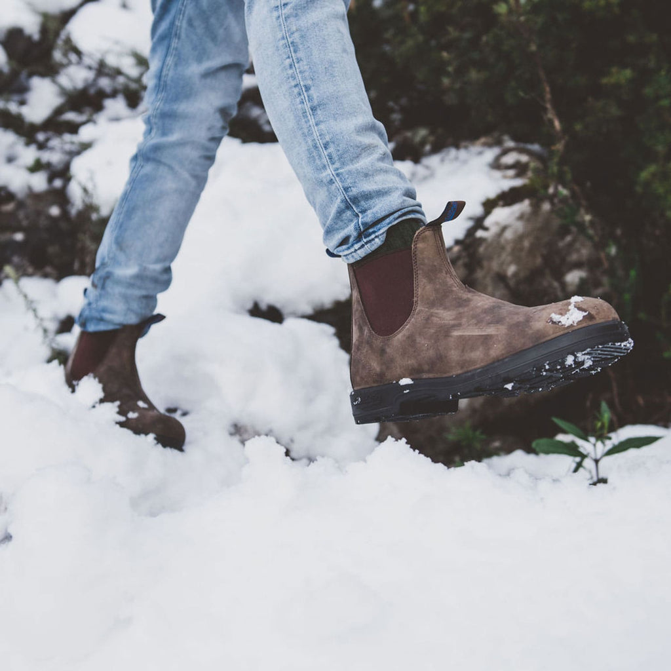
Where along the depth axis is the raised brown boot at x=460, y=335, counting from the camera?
78.8 centimeters.
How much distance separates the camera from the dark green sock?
80.1 centimeters.
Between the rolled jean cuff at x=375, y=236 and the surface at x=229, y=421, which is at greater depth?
The surface at x=229, y=421.
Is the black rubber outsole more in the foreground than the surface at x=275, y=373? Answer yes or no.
Yes.
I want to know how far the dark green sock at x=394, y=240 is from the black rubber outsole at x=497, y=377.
17.1 centimeters.
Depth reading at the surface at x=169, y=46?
93.8 centimeters.
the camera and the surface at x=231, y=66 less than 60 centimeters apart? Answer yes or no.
No.
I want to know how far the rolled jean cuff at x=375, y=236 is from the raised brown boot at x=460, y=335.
12.9 centimeters.
